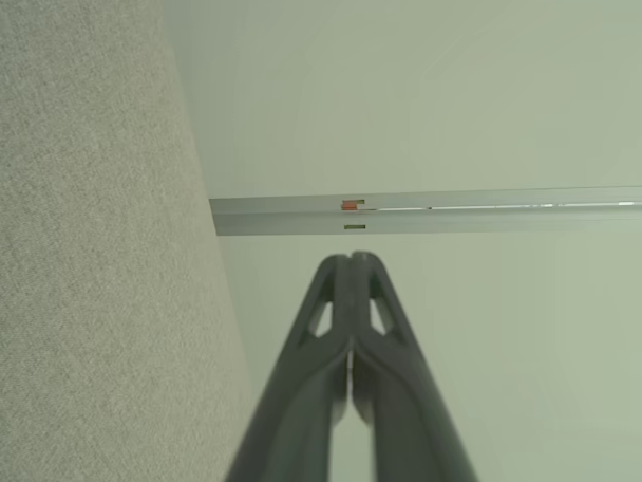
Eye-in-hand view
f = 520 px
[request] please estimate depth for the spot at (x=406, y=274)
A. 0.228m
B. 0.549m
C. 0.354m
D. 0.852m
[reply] D
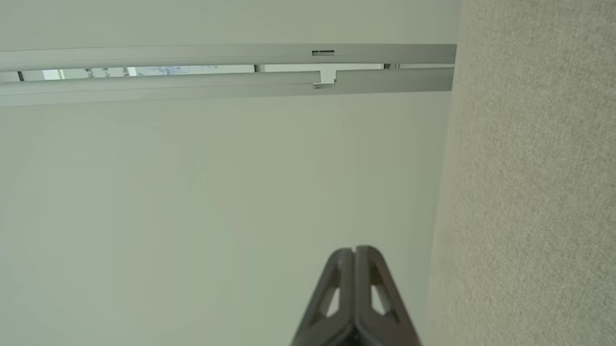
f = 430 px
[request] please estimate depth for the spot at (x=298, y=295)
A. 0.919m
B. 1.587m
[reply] A
